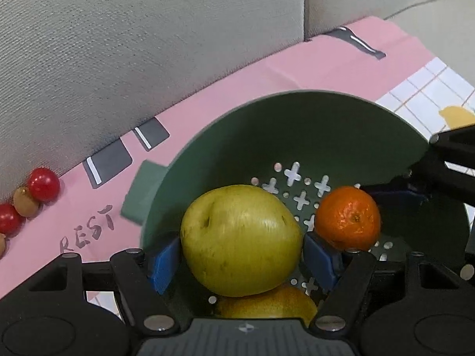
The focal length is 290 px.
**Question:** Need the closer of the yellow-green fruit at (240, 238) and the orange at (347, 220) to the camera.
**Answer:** The yellow-green fruit

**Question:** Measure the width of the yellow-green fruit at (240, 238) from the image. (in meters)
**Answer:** 0.051 m

